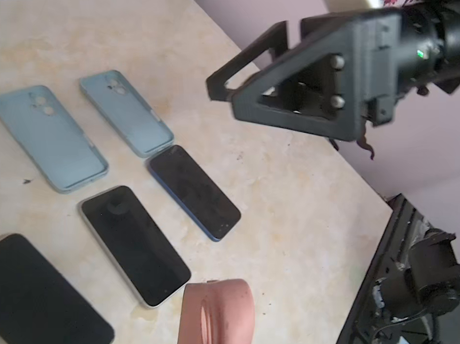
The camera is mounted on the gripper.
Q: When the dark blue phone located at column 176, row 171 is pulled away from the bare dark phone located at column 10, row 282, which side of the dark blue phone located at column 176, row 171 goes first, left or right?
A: right
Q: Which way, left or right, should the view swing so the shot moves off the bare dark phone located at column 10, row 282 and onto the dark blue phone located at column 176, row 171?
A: right
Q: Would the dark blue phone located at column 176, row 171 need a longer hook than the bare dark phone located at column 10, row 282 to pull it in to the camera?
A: yes
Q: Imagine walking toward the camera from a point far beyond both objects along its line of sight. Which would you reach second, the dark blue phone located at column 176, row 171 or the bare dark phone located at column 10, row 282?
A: the bare dark phone
